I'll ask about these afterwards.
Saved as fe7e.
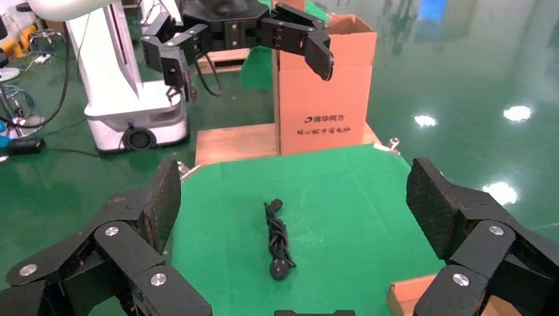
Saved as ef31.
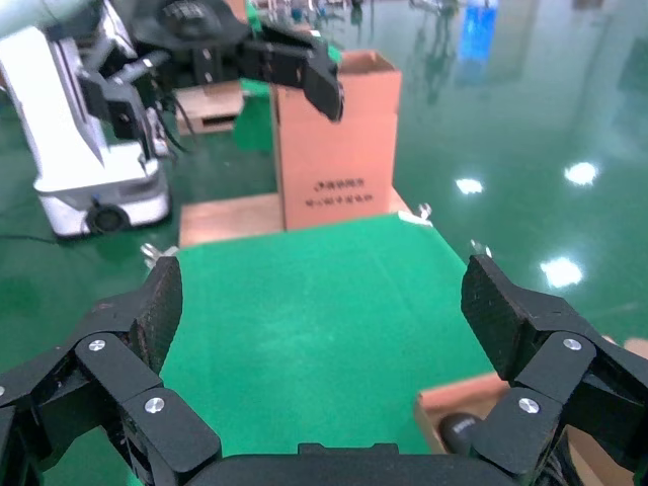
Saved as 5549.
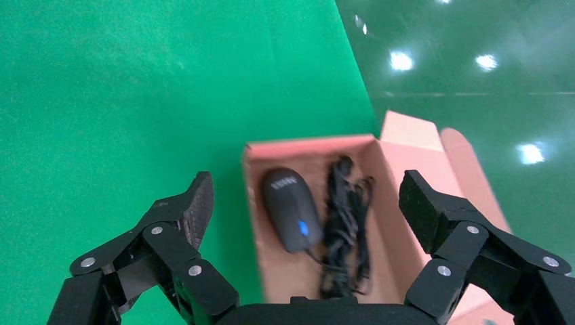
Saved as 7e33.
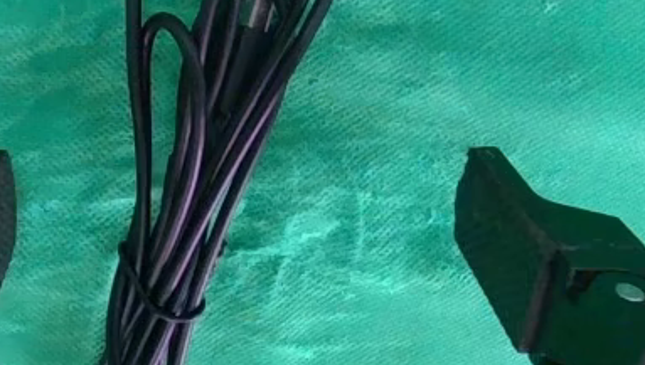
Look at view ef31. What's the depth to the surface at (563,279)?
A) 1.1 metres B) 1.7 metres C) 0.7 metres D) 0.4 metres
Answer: B) 1.7 metres
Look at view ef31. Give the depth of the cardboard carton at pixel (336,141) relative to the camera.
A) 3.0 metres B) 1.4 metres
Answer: B) 1.4 metres
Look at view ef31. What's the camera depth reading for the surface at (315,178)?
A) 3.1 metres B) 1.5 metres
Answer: B) 1.5 metres
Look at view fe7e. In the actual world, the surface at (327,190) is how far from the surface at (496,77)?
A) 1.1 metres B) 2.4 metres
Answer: B) 2.4 metres
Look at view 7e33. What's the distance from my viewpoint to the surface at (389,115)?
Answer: 0.2 metres
